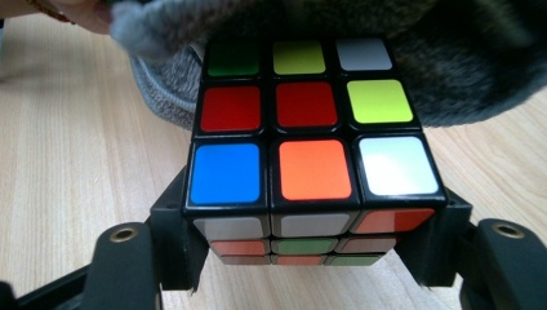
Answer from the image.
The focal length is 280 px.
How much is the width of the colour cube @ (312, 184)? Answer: 6.1 centimeters
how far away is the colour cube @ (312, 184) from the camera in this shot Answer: 6.7 centimeters
